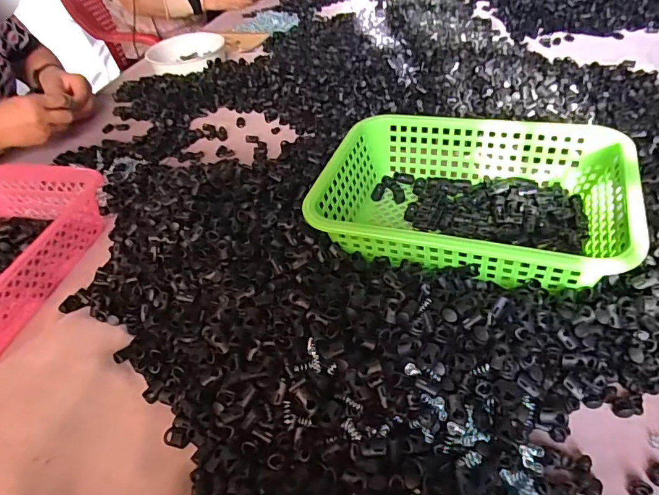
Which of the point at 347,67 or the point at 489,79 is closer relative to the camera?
the point at 489,79

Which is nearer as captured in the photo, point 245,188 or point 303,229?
point 303,229

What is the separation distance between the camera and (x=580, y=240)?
456 mm

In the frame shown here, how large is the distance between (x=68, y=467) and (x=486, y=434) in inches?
12.84

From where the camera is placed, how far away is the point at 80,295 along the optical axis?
476mm

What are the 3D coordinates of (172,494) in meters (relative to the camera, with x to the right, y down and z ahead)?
(-0.115, 0.181, 0.331)

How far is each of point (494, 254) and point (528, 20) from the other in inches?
33.56

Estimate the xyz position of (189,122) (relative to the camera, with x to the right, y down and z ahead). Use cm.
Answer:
(-24.4, -21.7, 78.5)

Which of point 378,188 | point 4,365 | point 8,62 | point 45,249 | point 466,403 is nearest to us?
point 466,403

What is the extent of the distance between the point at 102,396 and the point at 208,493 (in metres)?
0.140

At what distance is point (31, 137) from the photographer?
2.255ft

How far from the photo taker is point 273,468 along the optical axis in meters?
0.322

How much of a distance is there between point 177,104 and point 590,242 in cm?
68.9

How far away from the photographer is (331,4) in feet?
4.259

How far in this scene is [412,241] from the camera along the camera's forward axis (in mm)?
426

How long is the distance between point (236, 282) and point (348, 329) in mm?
119

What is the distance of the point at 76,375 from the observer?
406 mm

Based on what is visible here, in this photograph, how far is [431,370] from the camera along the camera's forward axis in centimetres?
34.2

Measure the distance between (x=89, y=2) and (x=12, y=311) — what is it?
1.329 metres

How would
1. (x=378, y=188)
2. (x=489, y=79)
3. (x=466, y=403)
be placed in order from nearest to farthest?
(x=466, y=403)
(x=378, y=188)
(x=489, y=79)

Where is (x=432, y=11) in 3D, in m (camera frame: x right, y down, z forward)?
(0.223, -0.510, 0.975)

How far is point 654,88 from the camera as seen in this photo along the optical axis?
693 mm

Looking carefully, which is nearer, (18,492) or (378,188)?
(18,492)
